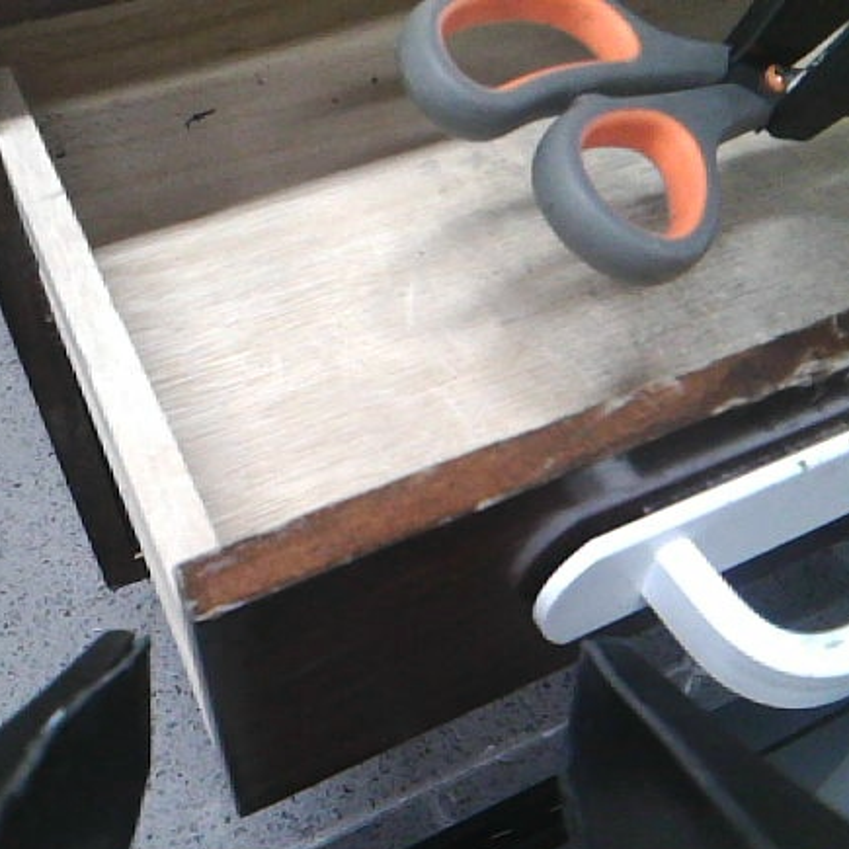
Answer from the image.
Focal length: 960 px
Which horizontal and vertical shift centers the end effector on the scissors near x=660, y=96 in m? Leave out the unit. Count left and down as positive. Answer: -0.072, -0.065
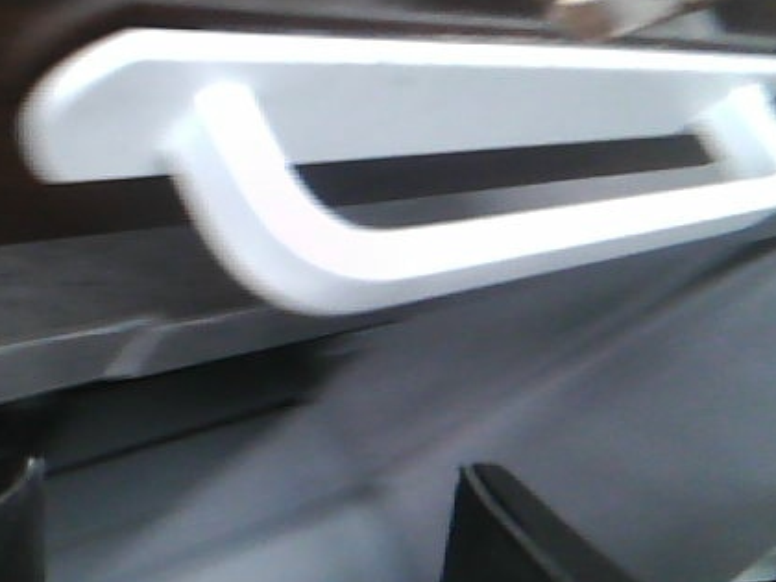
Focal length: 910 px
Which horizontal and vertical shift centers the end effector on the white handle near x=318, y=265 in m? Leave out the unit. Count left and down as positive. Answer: -0.008, -0.032
